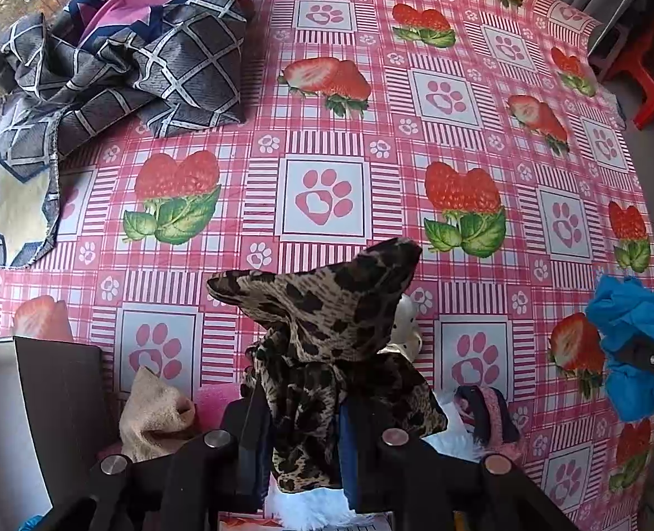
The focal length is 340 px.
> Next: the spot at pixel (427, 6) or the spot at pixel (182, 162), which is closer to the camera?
the spot at pixel (182, 162)
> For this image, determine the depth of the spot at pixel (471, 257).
26.1 centimeters
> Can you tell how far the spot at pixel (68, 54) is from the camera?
20.0 centimeters
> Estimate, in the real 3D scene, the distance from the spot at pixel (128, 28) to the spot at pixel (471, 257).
34.8 centimeters
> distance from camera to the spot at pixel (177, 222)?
24.8 centimeters
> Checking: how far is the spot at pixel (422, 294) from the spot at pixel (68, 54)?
37.8 centimeters
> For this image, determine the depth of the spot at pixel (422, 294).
25.0 centimeters
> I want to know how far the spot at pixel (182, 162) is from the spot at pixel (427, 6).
37.0 centimeters
